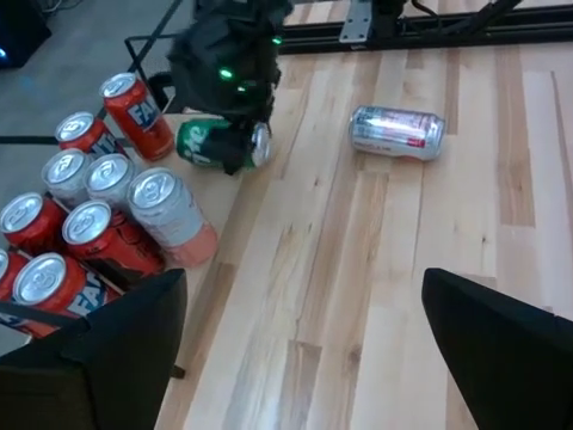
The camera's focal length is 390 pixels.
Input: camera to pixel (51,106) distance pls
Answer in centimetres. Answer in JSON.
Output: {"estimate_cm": 232.7}
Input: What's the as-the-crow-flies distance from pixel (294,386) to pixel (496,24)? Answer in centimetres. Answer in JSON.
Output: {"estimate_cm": 67.7}
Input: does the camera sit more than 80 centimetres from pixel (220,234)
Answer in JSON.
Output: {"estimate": false}
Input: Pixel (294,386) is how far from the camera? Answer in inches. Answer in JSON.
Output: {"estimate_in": 16.6}
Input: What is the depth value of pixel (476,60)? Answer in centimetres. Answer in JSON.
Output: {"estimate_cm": 65.7}
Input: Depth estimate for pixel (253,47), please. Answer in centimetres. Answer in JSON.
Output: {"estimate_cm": 38.1}
